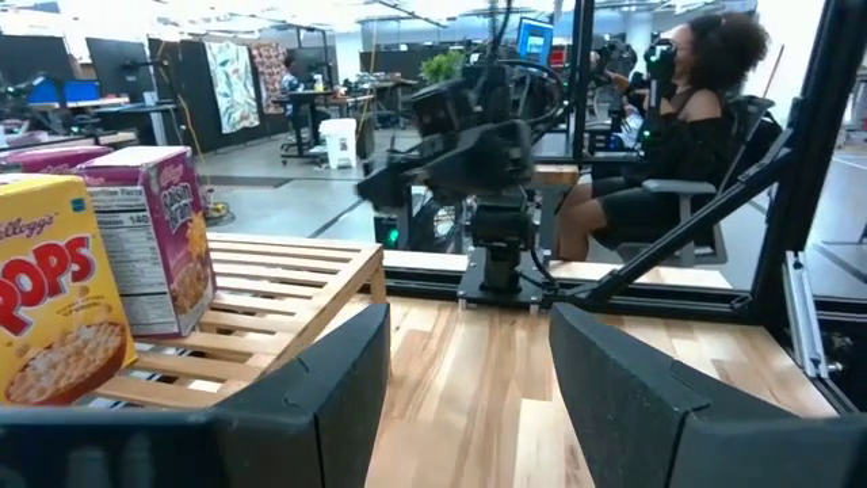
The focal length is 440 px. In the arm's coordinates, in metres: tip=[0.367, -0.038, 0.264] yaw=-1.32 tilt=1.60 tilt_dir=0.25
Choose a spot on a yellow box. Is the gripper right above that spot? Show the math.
Yellow box: pixel (49, 305)
Where the gripper would land: below the image
Offset right in the image: about -0.217 m
Offset up in the image: about 0.110 m
Image right, in the arm's axes = (cos(yaw), sin(yaw)) = (cos(-1.32), sin(-1.32)) = (0.248, -0.969)
Image up, in the arm's axes = (-sin(yaw), cos(yaw)) = (0.969, 0.248)
Move = offset right * image right + offset up * image up = -0.217 * (0.248, -0.969) + 0.110 * (0.969, 0.248) = (0.053, 0.238) m
New position = tip + move = (0.367, -0.038) + (0.053, 0.238) = (0.420, 0.200) m
Distance to move = sqrt(0.053^2 + 0.238^2) = 0.244 m
Lined up (within 0.02 m)? 0.244 >= 0.02, so no
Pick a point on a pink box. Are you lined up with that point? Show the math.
Pink box: pixel (155, 237)
Where the gripper would land: below the image
Offset right in the image: about -0.189 m
Offset up in the image: about 0.164 m
Image right, in the arm's axes = (cos(yaw), sin(yaw)) = (cos(-1.32), sin(-1.32)) = (0.248, -0.969)
Image up, in the arm's axes = (-sin(yaw), cos(yaw)) = (0.969, 0.248)
Move = offset right * image right + offset up * image up = -0.189 * (0.248, -0.969) + 0.164 * (0.969, 0.248) = (0.112, 0.224) m
New position = tip + move = (0.367, -0.038) + (0.112, 0.224) = (0.479, 0.186) m
Distance to move = sqrt(0.112^2 + 0.224^2) = 0.250 m
Lined up (within 0.02 m)? 0.250 >= 0.02, so no
